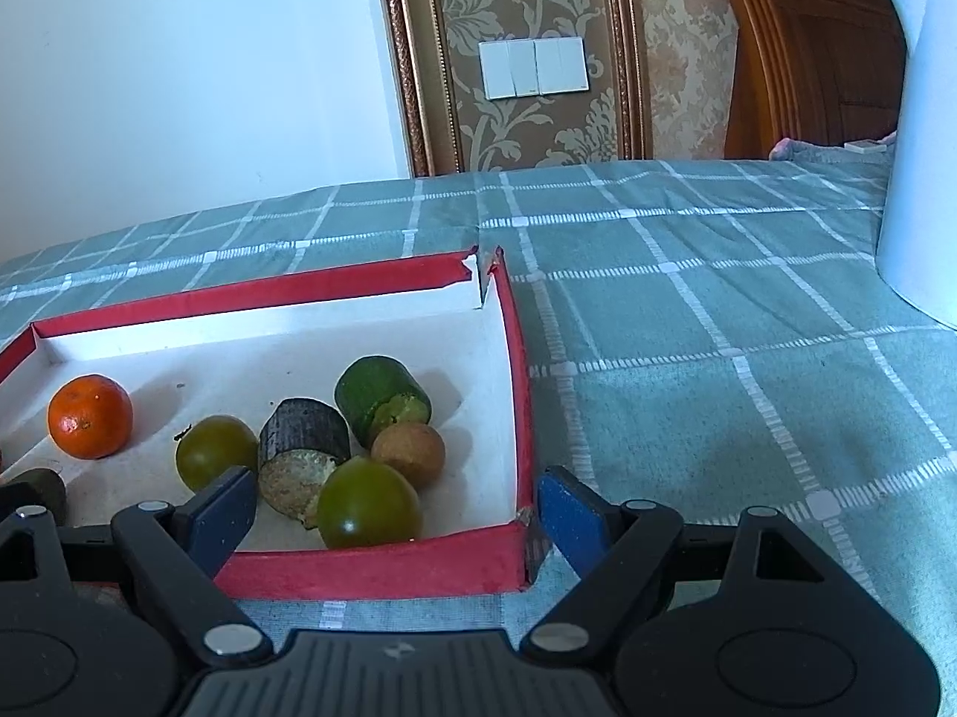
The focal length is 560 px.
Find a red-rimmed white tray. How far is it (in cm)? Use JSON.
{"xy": [236, 348], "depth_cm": 31.1}
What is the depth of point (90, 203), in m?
0.800
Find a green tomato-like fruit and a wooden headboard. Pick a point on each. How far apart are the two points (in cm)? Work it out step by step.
Green tomato-like fruit: pixel (367, 503), depth ≈ 16.3 cm
Wooden headboard: pixel (822, 50), depth ≈ 72.9 cm
Difference in the image plane ≈ 103.8 cm
Depth difference = 72.9 − 16.3 = 56.6 cm
Total distance = √(difference in the image plane² + depth difference²) = √(103.8² + 56.6²) = 118.2 cm
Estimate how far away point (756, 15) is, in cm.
69.1
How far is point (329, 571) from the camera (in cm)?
14.9
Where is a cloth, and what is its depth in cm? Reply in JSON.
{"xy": [723, 355], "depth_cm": 24.1}
